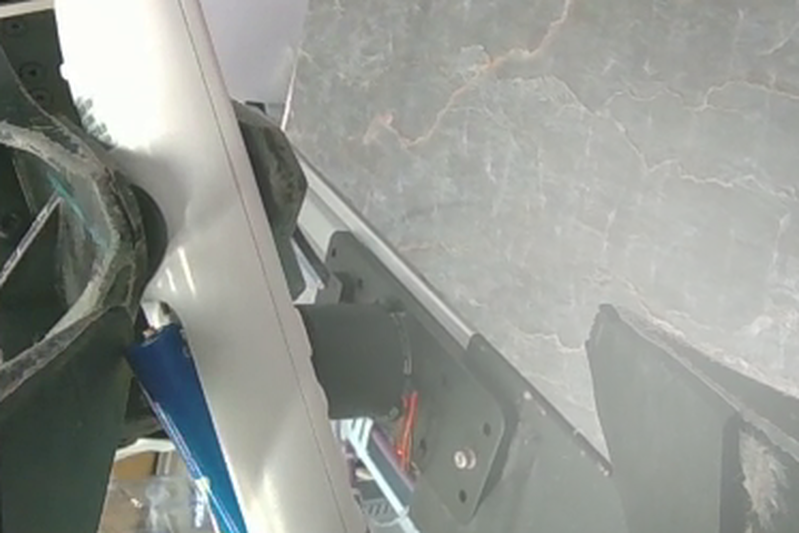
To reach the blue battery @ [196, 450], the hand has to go left.
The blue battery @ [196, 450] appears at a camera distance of 145mm.
